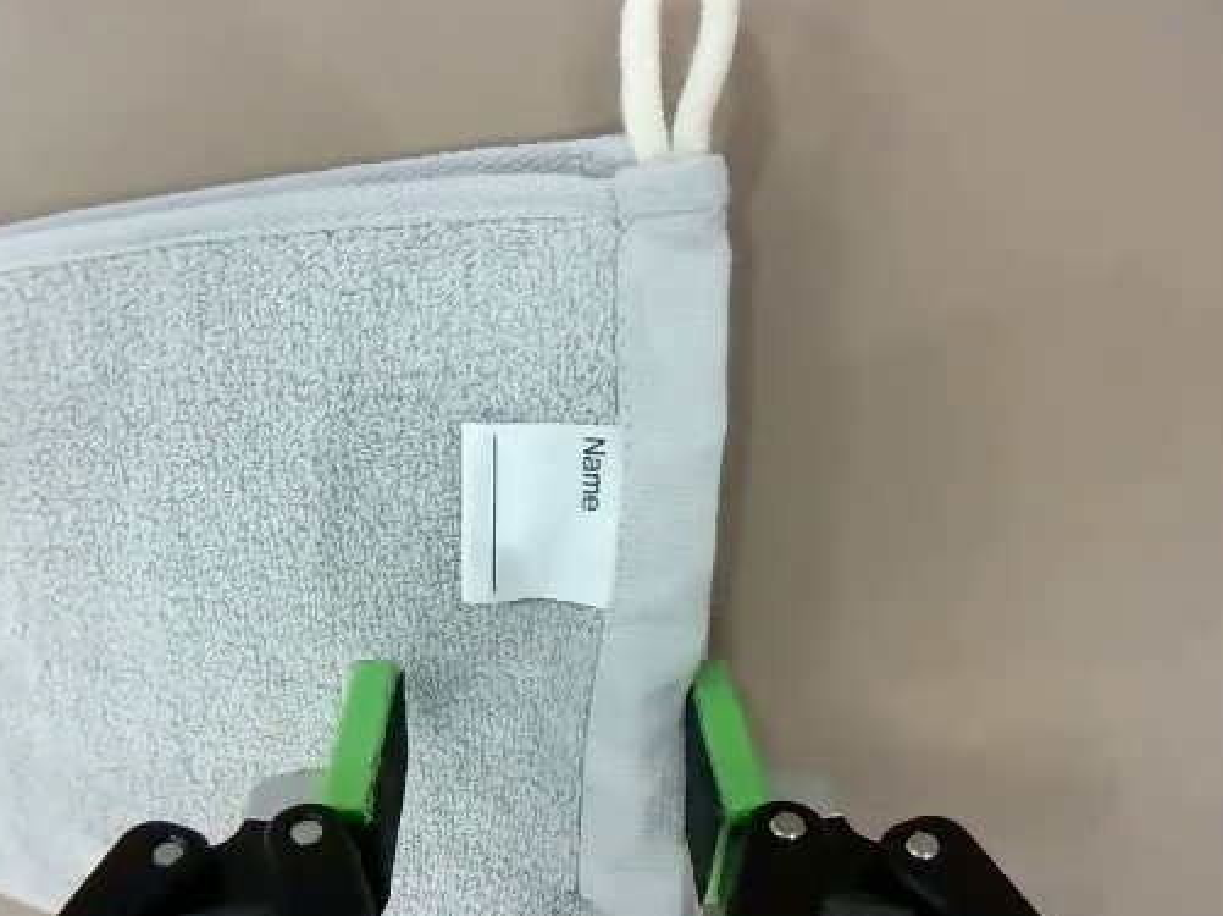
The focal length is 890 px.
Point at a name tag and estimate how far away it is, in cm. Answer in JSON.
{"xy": [540, 509], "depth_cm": 14.7}
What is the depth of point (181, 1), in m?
0.146
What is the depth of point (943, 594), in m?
0.145
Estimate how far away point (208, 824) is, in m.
0.182
